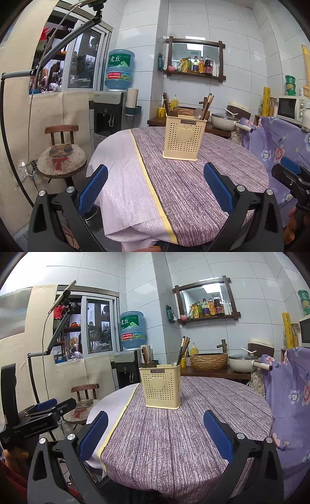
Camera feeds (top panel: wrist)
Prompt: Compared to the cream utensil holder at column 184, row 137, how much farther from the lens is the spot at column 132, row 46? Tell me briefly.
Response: Roughly 25.3 inches.

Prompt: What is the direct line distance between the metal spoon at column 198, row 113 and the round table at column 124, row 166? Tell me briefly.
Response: They're about 12.6 inches apart.

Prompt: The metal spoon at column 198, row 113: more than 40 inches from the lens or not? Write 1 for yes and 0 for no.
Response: 0

